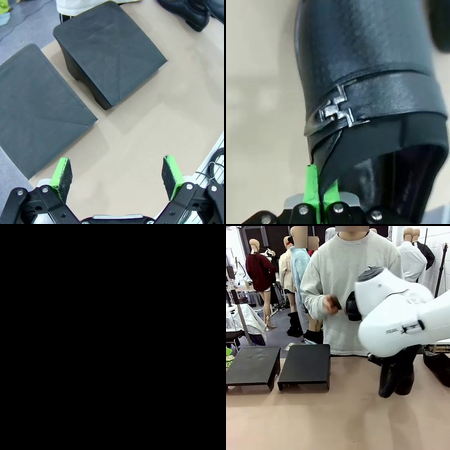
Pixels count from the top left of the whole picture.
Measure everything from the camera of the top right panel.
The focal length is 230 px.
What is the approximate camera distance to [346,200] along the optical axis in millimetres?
116

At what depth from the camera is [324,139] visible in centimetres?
11.9

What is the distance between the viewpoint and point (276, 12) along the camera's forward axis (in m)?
0.30

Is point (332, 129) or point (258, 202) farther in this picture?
point (258, 202)

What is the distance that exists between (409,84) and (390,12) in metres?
0.04

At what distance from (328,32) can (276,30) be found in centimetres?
20.2

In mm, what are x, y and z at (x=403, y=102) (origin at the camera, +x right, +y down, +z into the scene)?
(31, -5, 107)

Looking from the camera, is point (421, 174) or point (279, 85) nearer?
point (421, 174)

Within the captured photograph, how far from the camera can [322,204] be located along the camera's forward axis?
115mm

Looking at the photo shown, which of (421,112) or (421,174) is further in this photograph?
(421,174)

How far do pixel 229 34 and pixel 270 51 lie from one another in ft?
0.21

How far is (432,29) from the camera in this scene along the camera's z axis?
14.68 inches

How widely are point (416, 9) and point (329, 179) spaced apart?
0.12 metres

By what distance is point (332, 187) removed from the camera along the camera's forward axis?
0.393ft

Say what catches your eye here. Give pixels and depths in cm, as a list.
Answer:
- buckled black shoe (369,54): 11.4 cm

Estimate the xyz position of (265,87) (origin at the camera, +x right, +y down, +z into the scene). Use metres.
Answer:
(-0.097, -0.034, 0.299)

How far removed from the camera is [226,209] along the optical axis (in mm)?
291

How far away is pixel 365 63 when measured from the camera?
114mm
